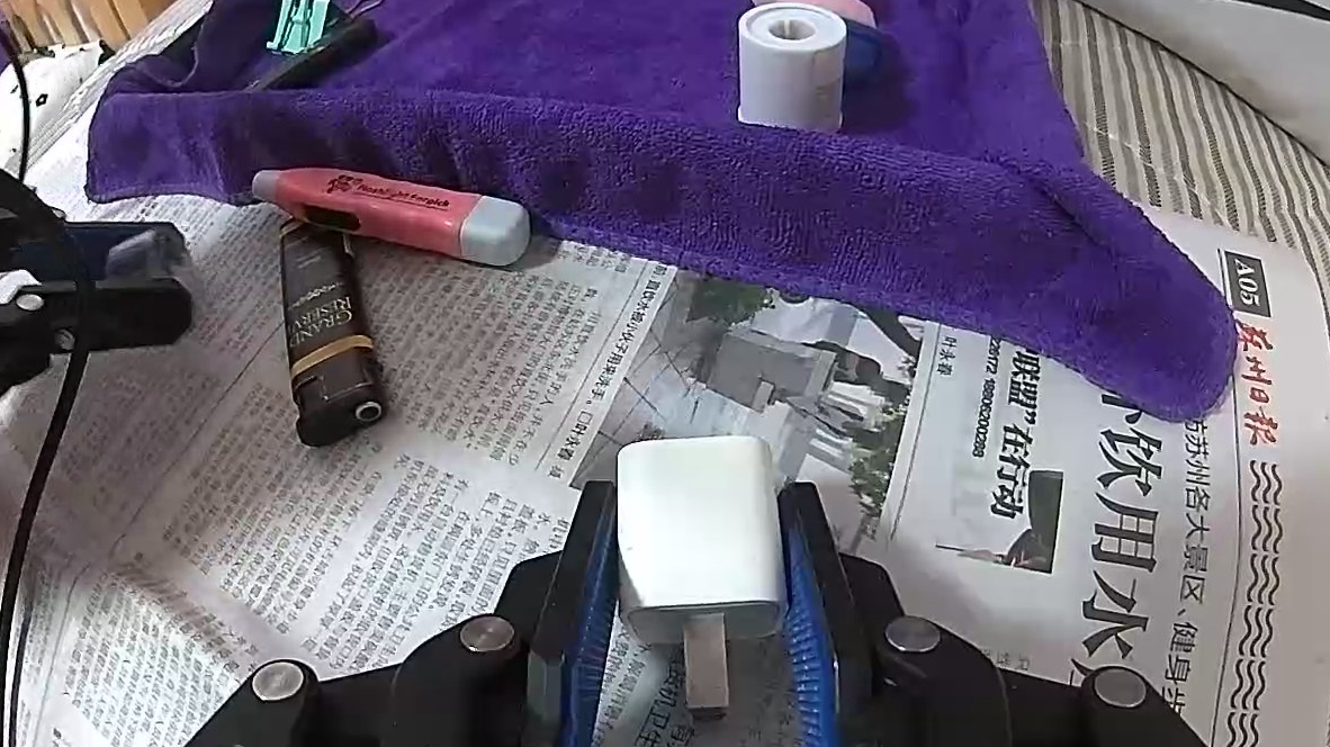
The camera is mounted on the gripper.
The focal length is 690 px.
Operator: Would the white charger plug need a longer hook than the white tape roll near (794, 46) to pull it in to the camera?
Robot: no
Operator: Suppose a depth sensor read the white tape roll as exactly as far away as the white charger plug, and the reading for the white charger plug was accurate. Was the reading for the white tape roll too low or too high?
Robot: too low
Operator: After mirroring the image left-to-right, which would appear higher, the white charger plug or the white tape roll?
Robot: the white tape roll
